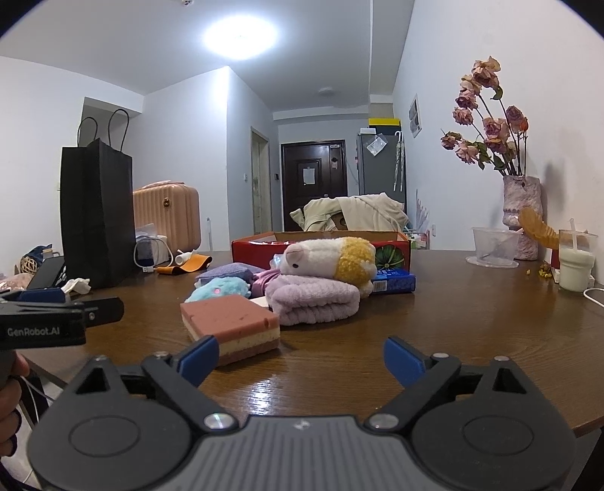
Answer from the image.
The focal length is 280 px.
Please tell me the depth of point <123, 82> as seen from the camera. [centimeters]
233.8 cm
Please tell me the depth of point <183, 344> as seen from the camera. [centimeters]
26.2 cm
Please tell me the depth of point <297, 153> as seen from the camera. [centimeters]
481.3 cm
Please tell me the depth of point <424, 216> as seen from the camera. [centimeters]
223.0 cm
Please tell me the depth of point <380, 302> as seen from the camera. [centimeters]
36.9 cm
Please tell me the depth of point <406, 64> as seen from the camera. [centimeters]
204.9 cm
